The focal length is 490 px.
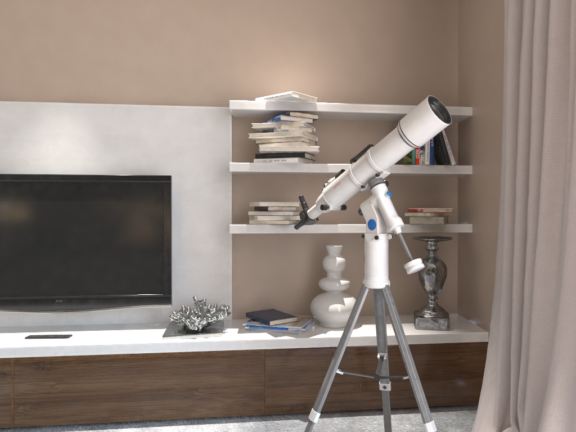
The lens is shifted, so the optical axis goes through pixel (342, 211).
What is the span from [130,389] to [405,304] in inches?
60.5

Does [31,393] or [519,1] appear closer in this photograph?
[519,1]

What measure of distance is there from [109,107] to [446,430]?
94.2 inches

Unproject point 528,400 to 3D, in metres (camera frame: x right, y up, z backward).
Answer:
(0.61, -0.62, -1.61)

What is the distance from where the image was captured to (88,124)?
2.68 metres

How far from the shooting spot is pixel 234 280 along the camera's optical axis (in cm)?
283

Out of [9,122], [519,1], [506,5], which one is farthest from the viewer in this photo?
[9,122]

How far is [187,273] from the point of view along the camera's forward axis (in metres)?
2.75

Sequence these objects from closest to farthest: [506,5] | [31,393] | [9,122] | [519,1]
[519,1] < [506,5] < [31,393] < [9,122]

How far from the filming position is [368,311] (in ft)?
9.60

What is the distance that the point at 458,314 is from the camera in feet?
9.73

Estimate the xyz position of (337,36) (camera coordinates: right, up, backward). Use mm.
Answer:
(-26, 1019, -2894)

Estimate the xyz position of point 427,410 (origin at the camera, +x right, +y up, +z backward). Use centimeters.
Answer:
(29, -68, -168)

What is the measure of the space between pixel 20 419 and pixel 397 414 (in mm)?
1761

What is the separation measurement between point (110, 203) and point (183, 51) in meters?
0.94

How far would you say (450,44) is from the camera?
9.78 ft

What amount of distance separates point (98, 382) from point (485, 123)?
229 cm

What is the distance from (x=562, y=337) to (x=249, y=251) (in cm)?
183

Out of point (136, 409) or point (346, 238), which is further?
point (346, 238)

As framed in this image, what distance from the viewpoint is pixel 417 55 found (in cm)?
295

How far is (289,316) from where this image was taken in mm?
2641

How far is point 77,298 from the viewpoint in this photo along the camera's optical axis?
2.54 m

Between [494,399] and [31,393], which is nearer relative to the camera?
[494,399]
